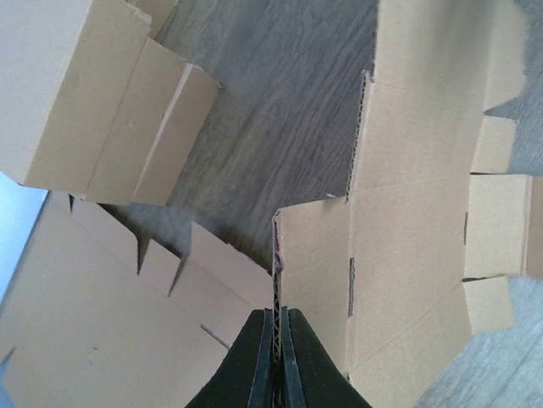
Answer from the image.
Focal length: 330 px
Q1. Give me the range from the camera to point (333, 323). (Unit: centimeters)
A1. 14cm

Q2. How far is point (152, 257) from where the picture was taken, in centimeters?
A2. 45cm

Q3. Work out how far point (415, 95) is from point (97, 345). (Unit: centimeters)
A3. 52cm

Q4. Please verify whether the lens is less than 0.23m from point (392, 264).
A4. yes

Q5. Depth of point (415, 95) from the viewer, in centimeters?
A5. 17cm

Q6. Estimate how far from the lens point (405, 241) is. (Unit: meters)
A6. 0.19m

